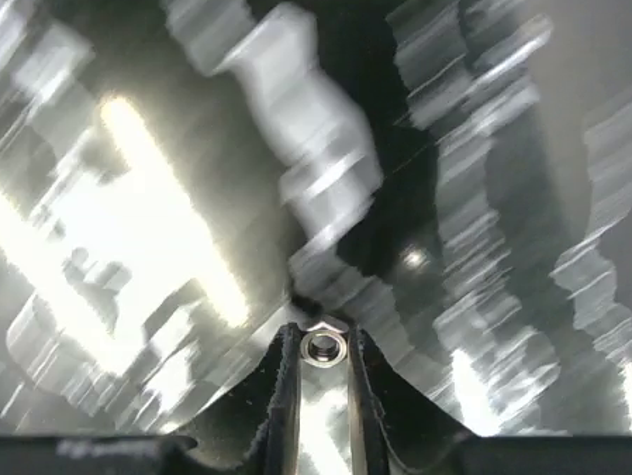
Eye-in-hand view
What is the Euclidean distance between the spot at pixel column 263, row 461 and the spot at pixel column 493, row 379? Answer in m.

Going straight from the spot at pixel column 263, row 461 to the spot at pixel column 493, row 379 covers 0.115 m.

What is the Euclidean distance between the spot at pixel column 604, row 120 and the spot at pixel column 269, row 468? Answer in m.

Going straight from the spot at pixel column 604, row 120 to the spot at pixel column 269, row 468 covers 0.104 m.

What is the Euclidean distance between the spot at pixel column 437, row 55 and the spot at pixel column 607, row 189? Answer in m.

Going straight from the spot at pixel column 437, row 55 to the spot at pixel column 607, row 189 covers 0.053 m.

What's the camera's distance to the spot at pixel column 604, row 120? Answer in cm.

The range from the camera to the spot at pixel column 604, row 120 is 12.1 cm.

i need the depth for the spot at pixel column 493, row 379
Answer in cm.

In this image, the depth of the spot at pixel column 493, row 379 is roughly 16.1 cm.

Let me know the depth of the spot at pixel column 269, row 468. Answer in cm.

The camera is separated from the spot at pixel column 269, row 468 by 6.5 cm.

